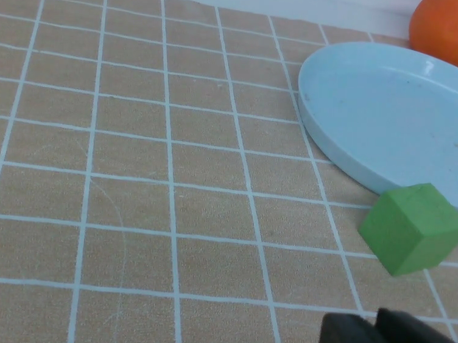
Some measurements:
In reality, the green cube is 46mm wide.
